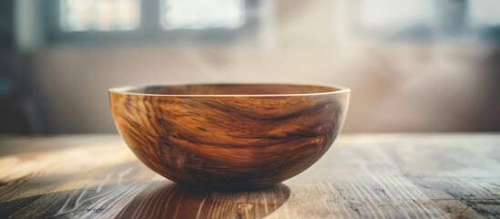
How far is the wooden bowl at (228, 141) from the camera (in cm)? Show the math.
Opposite edges: (110, 111), (347, 111)
Physical span ≈ 21.7 cm
Span in pixels = 347 − 110 = 237 px
Focal length ≈ 420 px
Depth = focal length × physical span / span in pixels = 420 × 21.7 / 237 = 38.5 cm
